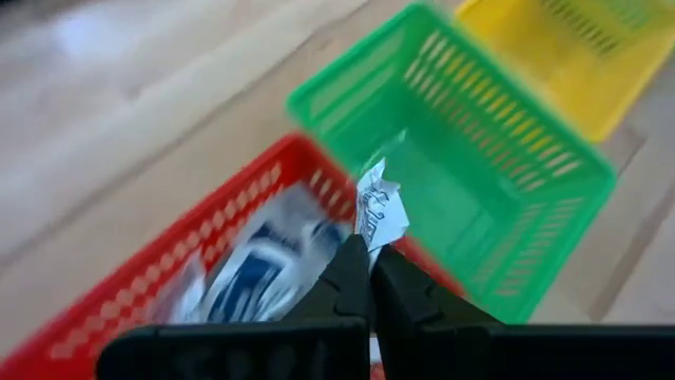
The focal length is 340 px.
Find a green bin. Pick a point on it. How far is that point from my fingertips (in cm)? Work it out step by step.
Where the fingertips would meet: pixel (372, 253), depth ≈ 11.0 cm
Green bin: pixel (416, 103), depth ≈ 24.2 cm
Ahead = object depth − fingertip depth = 24.2 − 11.0 = 13.2 cm
Right of the fingertips ≈ 4.3 cm
Down from the fingertips ≈ -8.2 cm
Total distance = √(ahead² + right² + down²) = √(13.2² + 4.3² + (-8.2)²) = 16.1 cm
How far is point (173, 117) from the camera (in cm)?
21.3
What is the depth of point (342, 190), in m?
0.164
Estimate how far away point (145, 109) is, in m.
0.211
